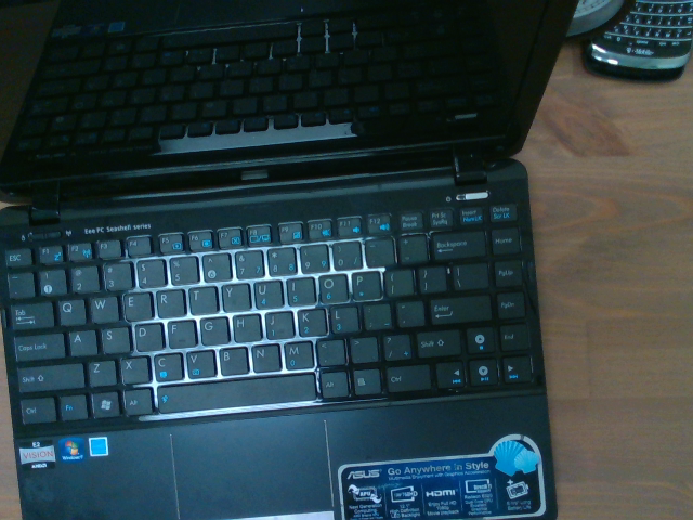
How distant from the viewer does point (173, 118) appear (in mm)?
360

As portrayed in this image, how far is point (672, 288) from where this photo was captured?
37.6 cm

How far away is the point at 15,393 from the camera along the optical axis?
356mm

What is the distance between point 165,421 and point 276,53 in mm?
208

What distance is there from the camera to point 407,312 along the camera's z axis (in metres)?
0.354

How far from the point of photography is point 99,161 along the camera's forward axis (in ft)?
1.181

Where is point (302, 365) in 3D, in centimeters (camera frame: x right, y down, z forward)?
(-2.4, 6.0, 35.2)

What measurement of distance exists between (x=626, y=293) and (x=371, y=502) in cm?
18.4

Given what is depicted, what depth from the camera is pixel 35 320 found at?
360 millimetres

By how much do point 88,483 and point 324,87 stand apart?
0.248 metres

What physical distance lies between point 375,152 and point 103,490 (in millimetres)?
232

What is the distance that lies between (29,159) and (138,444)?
0.165 meters

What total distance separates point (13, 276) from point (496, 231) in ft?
0.864

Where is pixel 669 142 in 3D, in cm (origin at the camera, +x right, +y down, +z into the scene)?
(18.5, -6.4, 38.2)

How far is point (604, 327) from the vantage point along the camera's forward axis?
1.234 feet

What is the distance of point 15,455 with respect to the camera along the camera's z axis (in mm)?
357

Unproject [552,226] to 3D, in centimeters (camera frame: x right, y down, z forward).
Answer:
(11.9, -1.6, 38.2)

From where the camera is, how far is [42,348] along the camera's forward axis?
0.358 meters
